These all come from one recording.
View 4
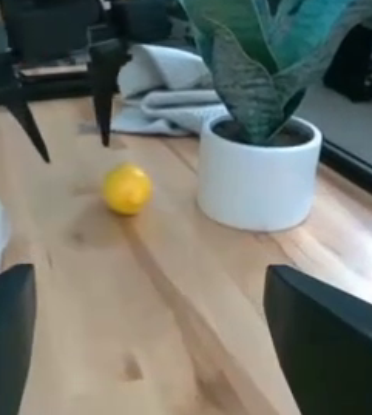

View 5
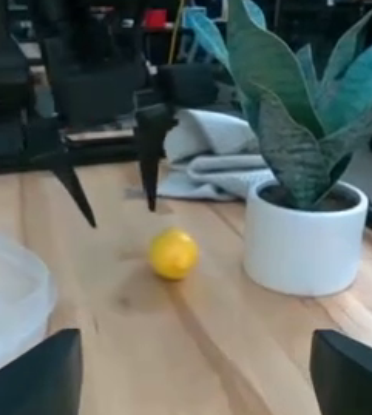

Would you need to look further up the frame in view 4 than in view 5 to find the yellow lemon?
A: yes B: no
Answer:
A
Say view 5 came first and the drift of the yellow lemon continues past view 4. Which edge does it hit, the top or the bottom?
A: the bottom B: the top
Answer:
B
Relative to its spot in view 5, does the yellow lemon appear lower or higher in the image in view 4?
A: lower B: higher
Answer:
B
